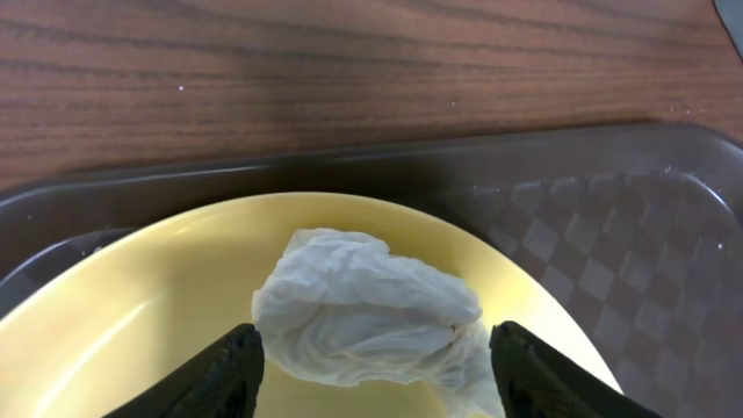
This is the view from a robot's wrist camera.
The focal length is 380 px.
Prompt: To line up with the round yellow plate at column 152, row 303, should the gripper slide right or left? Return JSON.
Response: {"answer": "left"}

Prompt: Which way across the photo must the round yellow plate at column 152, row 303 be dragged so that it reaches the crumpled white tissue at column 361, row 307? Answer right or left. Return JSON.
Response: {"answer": "right"}

